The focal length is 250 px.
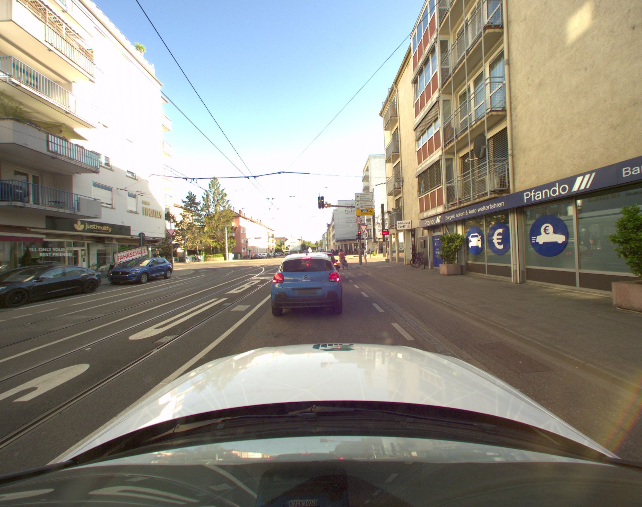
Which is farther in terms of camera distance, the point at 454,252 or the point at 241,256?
the point at 241,256

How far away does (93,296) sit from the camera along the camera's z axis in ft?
37.9

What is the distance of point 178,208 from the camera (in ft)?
224

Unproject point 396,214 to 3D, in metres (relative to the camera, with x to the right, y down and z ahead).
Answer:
(5.82, -2.96, 18.90)

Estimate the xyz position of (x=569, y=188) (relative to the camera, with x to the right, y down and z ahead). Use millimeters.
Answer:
(5989, -1551, 5763)

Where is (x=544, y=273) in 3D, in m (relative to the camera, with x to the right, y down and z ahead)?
(6.61, 0.57, 7.14)

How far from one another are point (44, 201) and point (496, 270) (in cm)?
2394

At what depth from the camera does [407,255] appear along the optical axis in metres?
18.6

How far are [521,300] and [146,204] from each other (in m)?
26.3

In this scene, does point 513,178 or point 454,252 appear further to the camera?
point 454,252

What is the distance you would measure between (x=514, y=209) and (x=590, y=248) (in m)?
2.44

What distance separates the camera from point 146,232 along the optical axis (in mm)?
22140

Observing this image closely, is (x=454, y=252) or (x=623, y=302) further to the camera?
(x=454, y=252)

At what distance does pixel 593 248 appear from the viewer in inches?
232

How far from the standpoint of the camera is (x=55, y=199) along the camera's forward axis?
15790 mm

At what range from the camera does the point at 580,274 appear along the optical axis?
616 cm

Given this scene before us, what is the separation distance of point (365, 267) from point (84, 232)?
738 inches

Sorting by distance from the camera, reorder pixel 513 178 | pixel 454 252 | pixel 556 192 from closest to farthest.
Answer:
pixel 556 192, pixel 513 178, pixel 454 252

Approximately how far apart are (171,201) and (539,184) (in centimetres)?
3048

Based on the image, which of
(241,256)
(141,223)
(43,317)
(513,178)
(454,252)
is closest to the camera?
(43,317)

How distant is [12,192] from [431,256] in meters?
20.8

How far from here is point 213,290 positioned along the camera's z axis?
35.1 feet

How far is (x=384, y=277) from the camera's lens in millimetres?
12149
